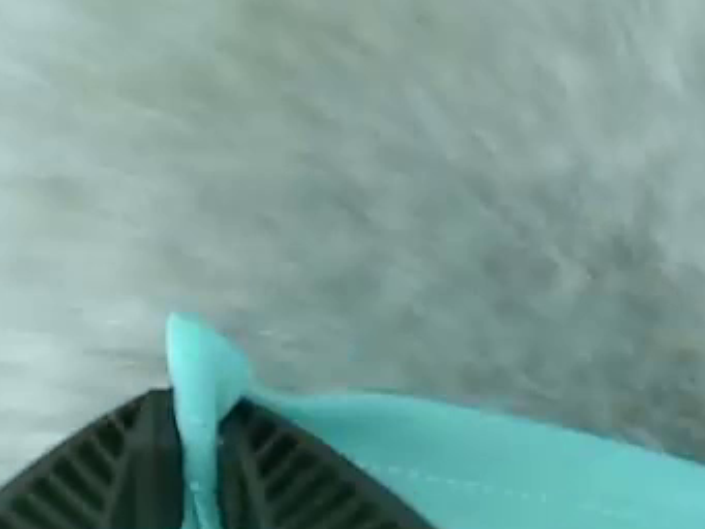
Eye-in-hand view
(1) Tell me if the point at (x=1, y=317) is beyond 49 centimetres from the camera.
Solution: no
(2) Range to the point at (x=546, y=341)? Roughly is fine. Don't use digits.
Solution: twenty centimetres
(3) Guess how far the point at (x=565, y=329) is from the lens. Roughly is fine. Don't use digits.
Solution: twenty centimetres
(4) The point at (x=127, y=395) is less than 9 centimetres from camera, true?
Solution: no
